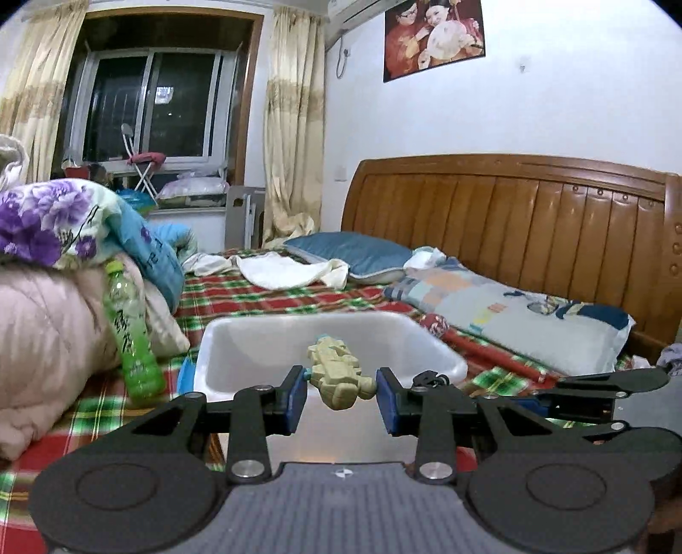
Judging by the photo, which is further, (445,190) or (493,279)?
(445,190)

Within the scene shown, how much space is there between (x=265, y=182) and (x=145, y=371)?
1893mm

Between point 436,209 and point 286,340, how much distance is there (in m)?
1.080

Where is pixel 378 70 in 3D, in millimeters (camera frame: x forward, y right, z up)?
(1546, 234, 1420)

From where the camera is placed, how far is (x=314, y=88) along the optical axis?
1.970 meters

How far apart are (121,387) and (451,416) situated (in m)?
0.519

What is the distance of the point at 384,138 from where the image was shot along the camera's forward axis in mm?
1615

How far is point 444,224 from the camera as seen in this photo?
1235 mm

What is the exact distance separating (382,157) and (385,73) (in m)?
0.548

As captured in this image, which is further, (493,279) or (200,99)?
(200,99)

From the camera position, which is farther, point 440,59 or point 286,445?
point 440,59

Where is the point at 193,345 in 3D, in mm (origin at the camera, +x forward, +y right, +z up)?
(594, -299, -86)

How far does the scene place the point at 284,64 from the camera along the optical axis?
1.753 metres

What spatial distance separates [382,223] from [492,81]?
2.927ft

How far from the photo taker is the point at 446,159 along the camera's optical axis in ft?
4.061

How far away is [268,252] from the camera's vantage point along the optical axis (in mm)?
1499

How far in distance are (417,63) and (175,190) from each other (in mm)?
1762

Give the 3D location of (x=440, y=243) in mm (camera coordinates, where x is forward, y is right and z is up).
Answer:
(1250, 415, 246)

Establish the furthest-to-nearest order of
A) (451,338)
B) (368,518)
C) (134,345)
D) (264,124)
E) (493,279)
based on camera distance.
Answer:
(264,124) → (493,279) → (451,338) → (134,345) → (368,518)

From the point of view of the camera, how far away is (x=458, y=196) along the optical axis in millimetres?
1178

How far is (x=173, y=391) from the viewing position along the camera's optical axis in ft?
1.432

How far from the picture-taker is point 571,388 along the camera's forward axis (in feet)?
0.541

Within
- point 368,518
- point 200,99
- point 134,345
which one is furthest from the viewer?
point 200,99
